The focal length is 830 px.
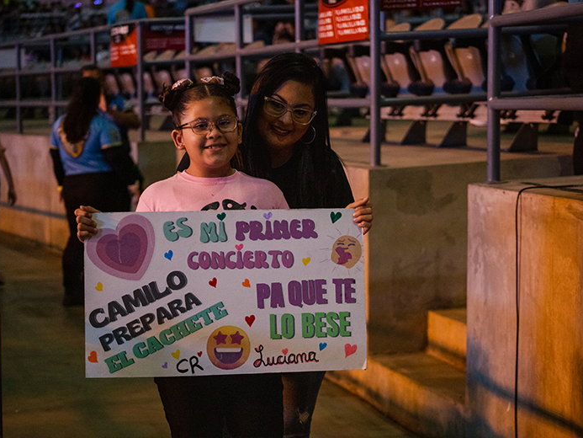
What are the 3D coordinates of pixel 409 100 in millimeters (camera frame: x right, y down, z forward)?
(670, -673, 4718)

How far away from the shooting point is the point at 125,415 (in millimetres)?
4131

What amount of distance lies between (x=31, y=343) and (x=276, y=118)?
3.55m

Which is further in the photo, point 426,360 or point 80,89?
point 80,89

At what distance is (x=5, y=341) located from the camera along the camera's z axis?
17.8ft

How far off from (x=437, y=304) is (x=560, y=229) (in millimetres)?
1689

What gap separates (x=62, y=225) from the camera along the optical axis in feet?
28.7

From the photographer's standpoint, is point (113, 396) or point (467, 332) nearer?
point (467, 332)

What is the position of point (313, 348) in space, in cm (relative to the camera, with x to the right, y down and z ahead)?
(6, 36, 230)

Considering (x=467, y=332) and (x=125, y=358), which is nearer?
(x=125, y=358)

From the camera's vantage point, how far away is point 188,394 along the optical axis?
2342 millimetres

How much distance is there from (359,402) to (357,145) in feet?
9.02

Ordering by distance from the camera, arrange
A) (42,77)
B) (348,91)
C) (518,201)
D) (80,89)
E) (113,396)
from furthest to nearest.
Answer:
(42,77) > (348,91) > (80,89) > (113,396) > (518,201)

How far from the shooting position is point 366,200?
2303 mm

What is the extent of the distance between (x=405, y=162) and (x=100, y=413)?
84.1 inches

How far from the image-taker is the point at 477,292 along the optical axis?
358 cm

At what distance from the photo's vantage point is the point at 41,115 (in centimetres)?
1803

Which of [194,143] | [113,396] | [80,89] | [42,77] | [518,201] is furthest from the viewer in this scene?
[42,77]

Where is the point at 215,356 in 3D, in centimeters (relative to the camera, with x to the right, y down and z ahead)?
(-21, 38, 229)

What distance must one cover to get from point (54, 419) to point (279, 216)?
2.35 m

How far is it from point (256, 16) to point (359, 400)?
391cm

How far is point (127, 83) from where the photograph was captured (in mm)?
10782

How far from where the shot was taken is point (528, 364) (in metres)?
3.24
